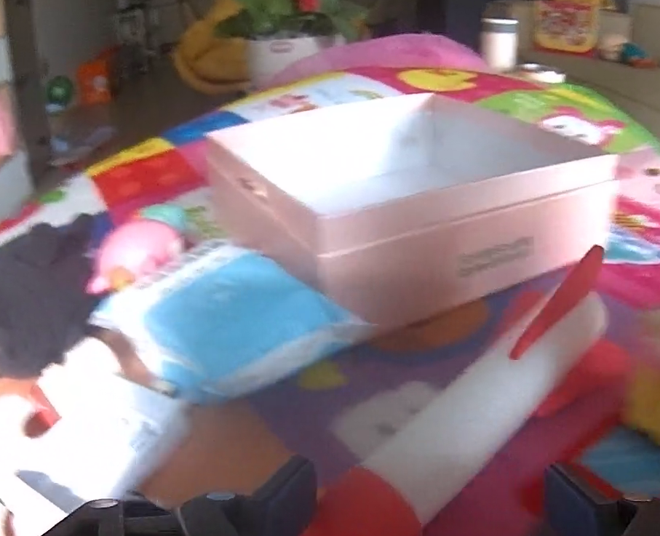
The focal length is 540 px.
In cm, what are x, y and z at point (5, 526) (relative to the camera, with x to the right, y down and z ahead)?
(-13.9, 9.7, 17.6)

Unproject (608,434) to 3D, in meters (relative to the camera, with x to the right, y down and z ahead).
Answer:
(0.111, 0.066, 0.191)

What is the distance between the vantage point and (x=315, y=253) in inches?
9.21

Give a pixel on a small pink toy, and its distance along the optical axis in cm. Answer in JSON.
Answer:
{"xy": [137, 249], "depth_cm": 27.4}

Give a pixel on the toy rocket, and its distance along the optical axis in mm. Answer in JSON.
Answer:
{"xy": [450, 435], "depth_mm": 170}

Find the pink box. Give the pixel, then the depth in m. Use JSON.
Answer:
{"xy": [428, 246], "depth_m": 0.249}

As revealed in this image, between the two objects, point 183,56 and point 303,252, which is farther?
point 183,56

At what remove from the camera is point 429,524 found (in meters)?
0.167

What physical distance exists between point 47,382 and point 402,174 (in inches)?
12.70

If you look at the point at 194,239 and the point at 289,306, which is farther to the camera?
the point at 194,239

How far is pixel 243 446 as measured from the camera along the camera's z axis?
208 millimetres

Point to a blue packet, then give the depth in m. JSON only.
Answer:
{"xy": [224, 326], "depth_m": 0.208}

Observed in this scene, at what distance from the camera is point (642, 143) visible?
1.798ft

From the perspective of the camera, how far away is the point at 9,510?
0.179 m

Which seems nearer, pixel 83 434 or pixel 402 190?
pixel 83 434

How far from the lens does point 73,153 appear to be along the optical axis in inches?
101.15

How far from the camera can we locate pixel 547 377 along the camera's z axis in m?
0.193

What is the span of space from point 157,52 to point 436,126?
17.480 feet

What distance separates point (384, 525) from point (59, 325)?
17.8cm

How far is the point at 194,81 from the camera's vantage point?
196.9 cm

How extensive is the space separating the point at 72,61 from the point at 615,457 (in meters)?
4.447
